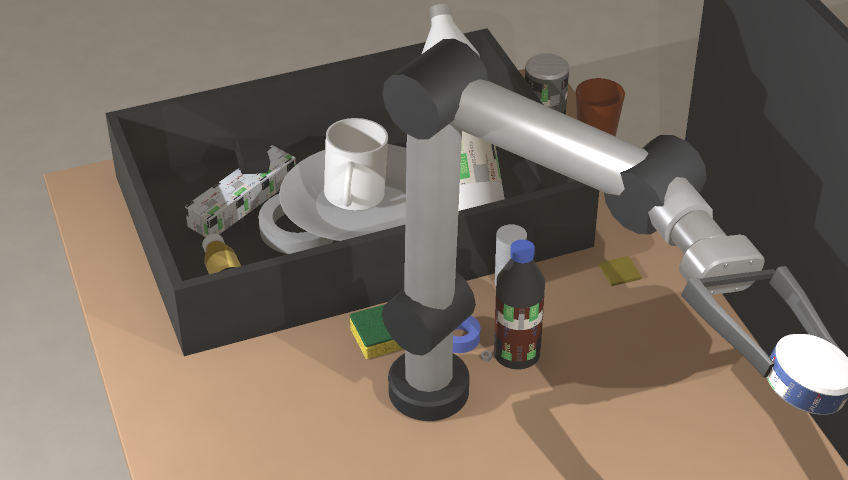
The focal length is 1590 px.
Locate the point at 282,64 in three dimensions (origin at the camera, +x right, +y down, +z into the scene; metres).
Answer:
(-0.335, -0.415, 3.752)

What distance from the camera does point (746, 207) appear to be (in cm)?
266.8

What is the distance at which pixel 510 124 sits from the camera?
1702 mm

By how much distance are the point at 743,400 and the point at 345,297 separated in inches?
21.33

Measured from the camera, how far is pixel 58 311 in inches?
123.26

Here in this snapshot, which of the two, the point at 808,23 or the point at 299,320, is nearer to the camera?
the point at 299,320

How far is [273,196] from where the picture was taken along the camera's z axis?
2.302 m

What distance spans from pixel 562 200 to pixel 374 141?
0.289m

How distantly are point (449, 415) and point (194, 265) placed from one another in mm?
455

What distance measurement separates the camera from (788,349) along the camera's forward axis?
1.561 m

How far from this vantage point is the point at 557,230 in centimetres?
221.0

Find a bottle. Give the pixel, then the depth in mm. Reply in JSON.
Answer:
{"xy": [519, 309], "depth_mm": 2008}

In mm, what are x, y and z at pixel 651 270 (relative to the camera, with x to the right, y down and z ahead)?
(319, 43, 2223)

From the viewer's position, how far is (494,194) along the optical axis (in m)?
2.174

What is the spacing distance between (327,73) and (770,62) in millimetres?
692

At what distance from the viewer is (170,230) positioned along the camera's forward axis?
7.490 feet

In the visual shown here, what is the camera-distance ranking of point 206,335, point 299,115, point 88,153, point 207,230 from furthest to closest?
point 88,153, point 299,115, point 207,230, point 206,335

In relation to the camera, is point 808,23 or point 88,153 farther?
point 88,153

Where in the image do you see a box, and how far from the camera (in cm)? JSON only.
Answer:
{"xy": [237, 195], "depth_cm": 227.8}
